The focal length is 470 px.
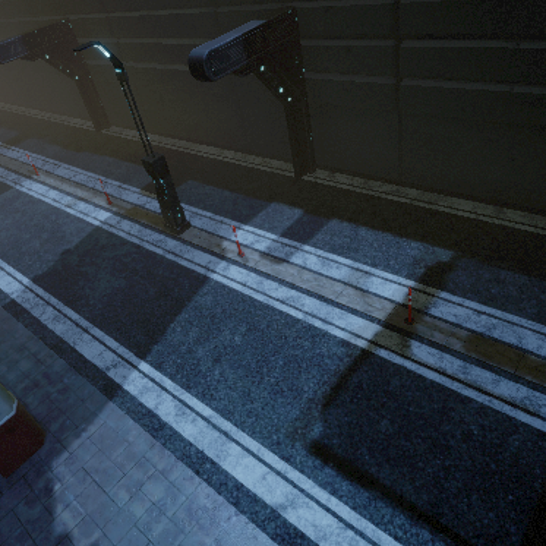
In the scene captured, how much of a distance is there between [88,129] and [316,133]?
13.3m

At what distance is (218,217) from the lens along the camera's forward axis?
46.9 feet

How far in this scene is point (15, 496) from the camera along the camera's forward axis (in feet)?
27.4

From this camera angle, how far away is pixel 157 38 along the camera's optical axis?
16671 millimetres

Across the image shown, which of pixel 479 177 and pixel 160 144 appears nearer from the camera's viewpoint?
pixel 479 177

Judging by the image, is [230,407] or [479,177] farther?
[479,177]

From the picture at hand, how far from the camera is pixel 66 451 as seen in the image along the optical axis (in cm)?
891

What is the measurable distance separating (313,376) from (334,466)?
1818 millimetres

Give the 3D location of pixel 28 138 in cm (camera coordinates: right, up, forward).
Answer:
(-1268, 698, 2316)

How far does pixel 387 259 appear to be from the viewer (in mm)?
11556

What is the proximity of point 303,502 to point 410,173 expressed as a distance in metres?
9.48

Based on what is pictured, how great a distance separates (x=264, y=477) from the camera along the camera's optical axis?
26.1 ft

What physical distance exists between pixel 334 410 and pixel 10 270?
36.1 feet

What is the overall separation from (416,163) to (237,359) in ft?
24.8

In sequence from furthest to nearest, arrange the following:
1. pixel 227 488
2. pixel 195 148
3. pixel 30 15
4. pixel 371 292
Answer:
pixel 30 15 > pixel 195 148 > pixel 371 292 > pixel 227 488

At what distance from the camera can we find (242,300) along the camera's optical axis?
1129 centimetres

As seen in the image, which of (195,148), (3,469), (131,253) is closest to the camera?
(3,469)

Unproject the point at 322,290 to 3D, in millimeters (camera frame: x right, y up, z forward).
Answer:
(1123, -390, 11076)

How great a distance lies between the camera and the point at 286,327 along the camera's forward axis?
1043cm

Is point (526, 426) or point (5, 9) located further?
point (5, 9)

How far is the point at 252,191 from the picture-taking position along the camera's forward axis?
49.7 ft

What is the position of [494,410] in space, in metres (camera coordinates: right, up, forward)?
(3.69, -2.30, 8.25)

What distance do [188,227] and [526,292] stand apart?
29.2 ft
